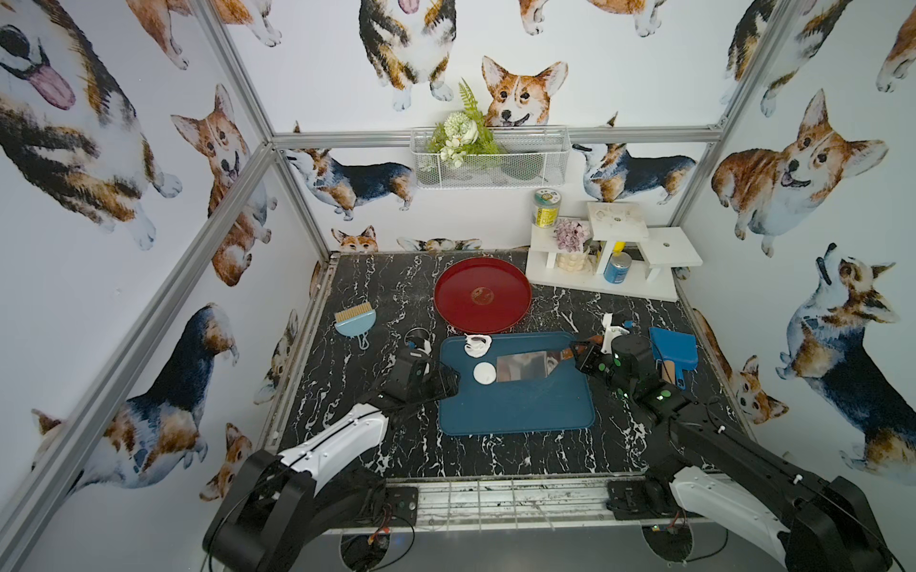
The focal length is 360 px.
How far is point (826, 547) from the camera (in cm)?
39.5
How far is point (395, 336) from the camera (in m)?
1.030
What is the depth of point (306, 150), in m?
0.981
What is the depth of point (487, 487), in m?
0.787
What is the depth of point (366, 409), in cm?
60.3
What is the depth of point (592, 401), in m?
0.882
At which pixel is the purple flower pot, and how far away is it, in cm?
(573, 237), 96.7 cm
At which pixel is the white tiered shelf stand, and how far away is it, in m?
(615, 250), 1.089 m
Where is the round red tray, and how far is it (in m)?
(482, 294), 1.119 m
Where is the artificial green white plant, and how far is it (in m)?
(461, 133), 0.807 m
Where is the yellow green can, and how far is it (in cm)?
(546, 202), 102.5 cm
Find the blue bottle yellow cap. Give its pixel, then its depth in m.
(617, 267), 1.080 m
